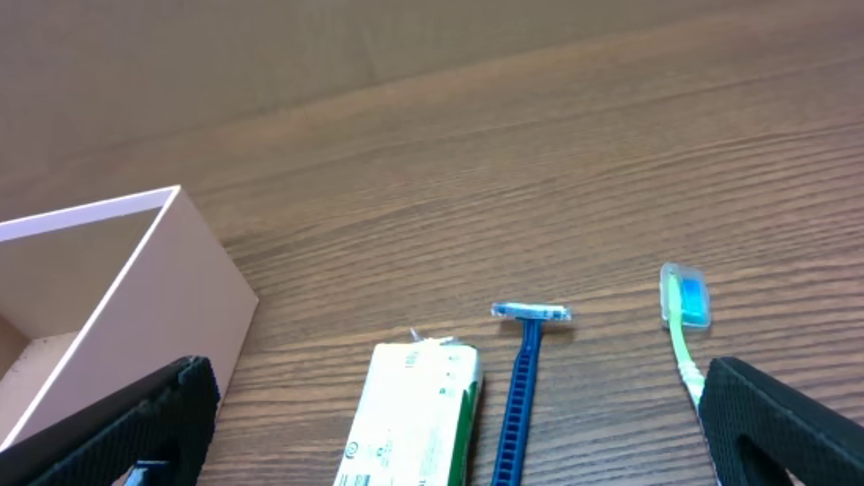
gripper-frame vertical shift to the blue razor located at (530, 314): 0.105 meters down.
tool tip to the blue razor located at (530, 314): 0.197 meters.
